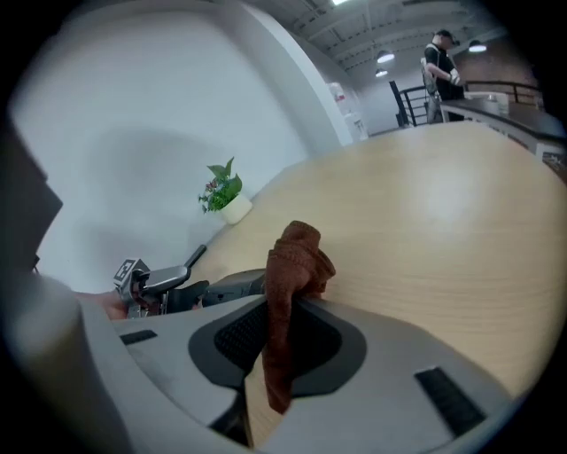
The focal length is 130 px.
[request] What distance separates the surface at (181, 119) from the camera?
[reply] That's 16.6 in.
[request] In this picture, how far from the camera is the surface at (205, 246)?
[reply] Maybe 19.3 in.
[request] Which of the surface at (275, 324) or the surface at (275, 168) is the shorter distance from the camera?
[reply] the surface at (275, 324)
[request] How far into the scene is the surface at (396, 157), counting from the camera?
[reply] 9.8 in, roughly.
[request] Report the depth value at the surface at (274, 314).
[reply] The camera is 3.4 in from the surface at (274, 314).
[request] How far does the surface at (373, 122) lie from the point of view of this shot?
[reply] The depth is 123.8 in.
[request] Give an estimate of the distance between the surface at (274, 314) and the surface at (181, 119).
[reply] Estimated: 31.6 in.
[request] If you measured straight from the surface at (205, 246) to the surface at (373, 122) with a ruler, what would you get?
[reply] roughly 210.9 in
